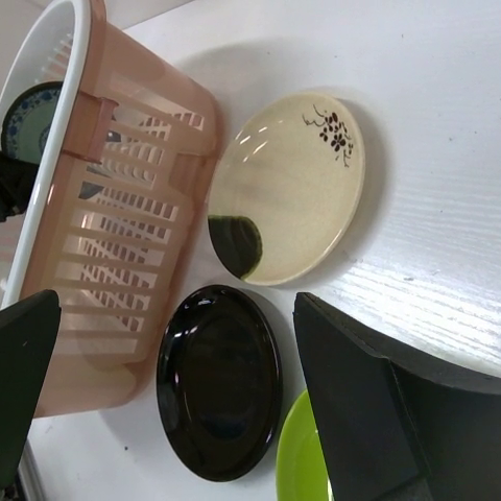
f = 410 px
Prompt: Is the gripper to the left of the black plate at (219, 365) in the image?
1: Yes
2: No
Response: 1

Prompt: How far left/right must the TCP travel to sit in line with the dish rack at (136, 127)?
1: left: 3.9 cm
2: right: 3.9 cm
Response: 1

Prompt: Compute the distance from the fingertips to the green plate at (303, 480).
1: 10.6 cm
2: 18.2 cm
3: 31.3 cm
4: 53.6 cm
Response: 2

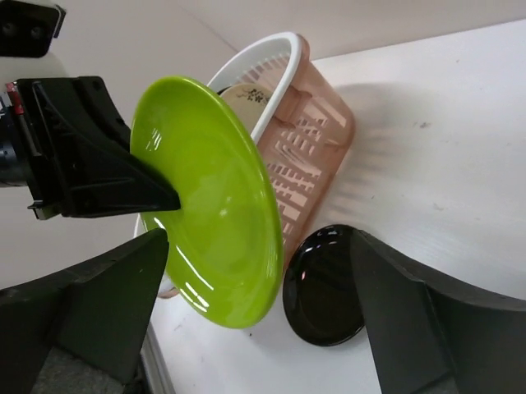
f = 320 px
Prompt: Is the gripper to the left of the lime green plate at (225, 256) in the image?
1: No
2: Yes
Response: 1

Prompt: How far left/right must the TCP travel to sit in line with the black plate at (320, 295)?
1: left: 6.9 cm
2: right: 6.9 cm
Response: 2

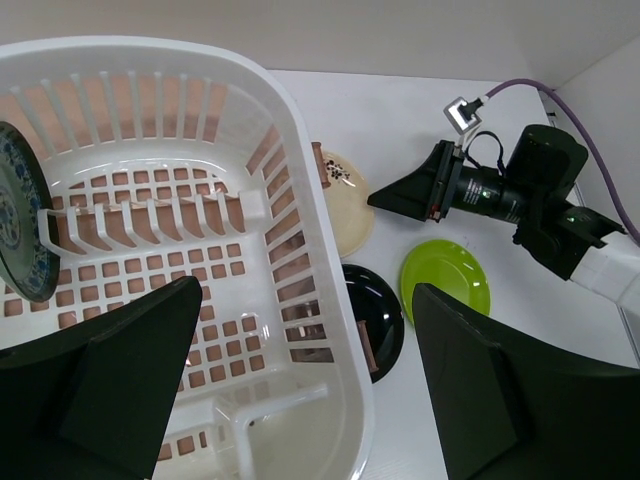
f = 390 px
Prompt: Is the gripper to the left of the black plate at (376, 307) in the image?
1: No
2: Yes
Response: 2

